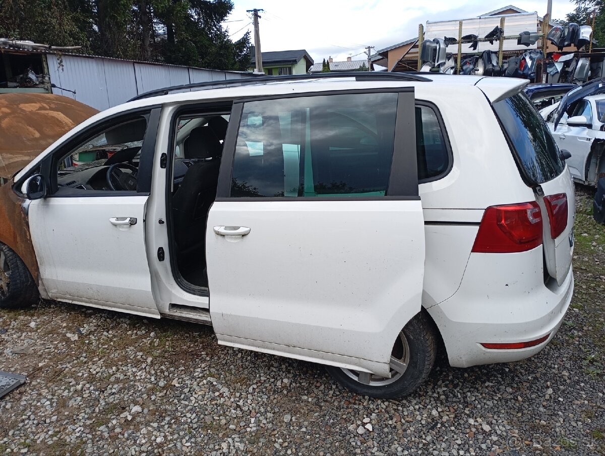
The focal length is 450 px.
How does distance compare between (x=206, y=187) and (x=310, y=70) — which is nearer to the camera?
(x=206, y=187)

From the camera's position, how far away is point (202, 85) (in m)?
3.11

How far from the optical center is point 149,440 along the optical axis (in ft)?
8.06

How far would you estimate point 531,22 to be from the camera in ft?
60.8

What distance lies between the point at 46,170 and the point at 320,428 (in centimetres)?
273

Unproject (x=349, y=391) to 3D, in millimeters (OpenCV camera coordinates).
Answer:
(286, 999, 2732)

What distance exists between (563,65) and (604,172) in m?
11.9

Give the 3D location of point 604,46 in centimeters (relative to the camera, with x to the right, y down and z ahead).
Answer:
(1786, -1073, 2639)

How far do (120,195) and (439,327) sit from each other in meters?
2.26

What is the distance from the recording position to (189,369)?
10.0 feet

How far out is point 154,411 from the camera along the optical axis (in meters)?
2.67

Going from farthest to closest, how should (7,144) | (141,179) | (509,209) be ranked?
1. (7,144)
2. (141,179)
3. (509,209)

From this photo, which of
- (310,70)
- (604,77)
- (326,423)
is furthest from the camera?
(310,70)

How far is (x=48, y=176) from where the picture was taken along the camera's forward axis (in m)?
3.38

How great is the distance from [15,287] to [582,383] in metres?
4.26

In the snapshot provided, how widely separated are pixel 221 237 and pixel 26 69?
10.6 meters

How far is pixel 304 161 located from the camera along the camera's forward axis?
2.52m

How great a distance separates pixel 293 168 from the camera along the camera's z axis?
2531 mm

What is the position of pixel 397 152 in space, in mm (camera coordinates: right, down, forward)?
(488, -392, 2303)

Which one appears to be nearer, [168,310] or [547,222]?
[547,222]

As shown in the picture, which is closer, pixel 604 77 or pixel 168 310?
pixel 168 310

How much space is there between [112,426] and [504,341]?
7.24 feet

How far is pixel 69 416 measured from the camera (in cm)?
265
